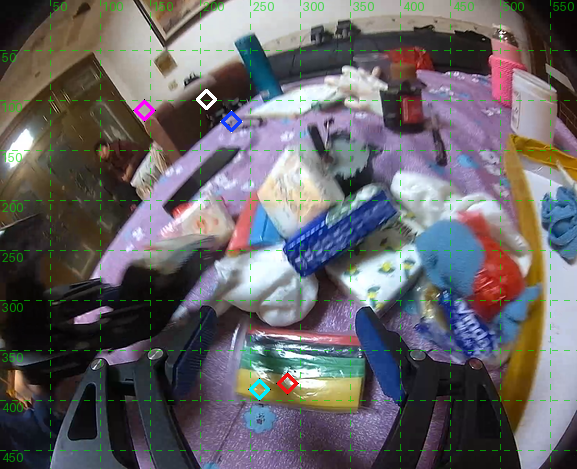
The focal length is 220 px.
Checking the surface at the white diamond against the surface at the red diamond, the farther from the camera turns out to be the surface at the white diamond.
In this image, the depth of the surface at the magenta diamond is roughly 2220 mm.
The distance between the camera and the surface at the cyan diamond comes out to 116 mm.
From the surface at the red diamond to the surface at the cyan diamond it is 19 mm.
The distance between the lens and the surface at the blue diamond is 505 mm.
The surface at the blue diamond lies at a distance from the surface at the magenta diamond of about 2996 mm.
